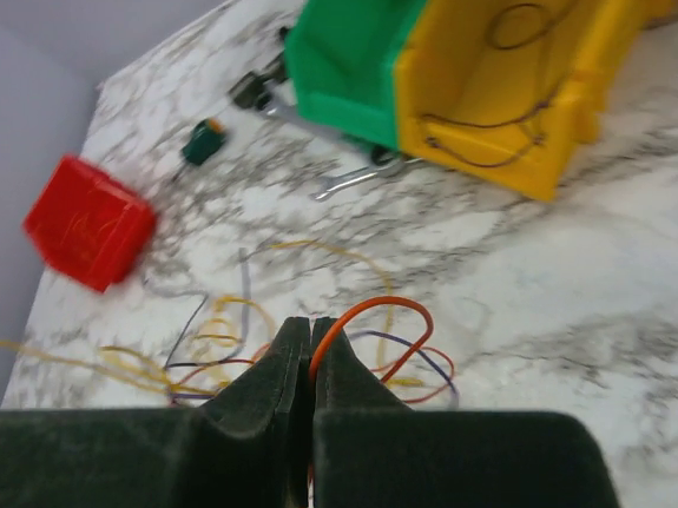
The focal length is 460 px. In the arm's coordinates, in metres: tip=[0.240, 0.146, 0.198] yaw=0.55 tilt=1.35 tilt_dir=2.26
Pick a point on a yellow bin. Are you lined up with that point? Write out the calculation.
Yellow bin: at (505, 71)
Where the gripper would land if lowered straight down: (489, 404)
Gap right in the picture ≈ 0.055 m
Gap up in the picture ≈ 0.236 m
Picture right, in the arm's axes = (cos(yaw), sin(yaw)) = (cos(0.55), sin(0.55)) = (0.853, 0.523)
Picture up, in the arm's axes = (-sin(yaw), cos(yaw)) = (-0.523, 0.853)
Move = gap right × picture right + gap up × picture up = 0.055 × (0.853, 0.523) + 0.236 × (-0.523, 0.853) = (-0.077, 0.230) m
Target = tip + move = (0.240, 0.146) + (-0.077, 0.230) = (0.163, 0.376) m
Length of the move = √((-0.077)² + 0.230²) = 0.243 m
Lined up (within 0.02 m)? 0.243 ≥ 0.02, so no
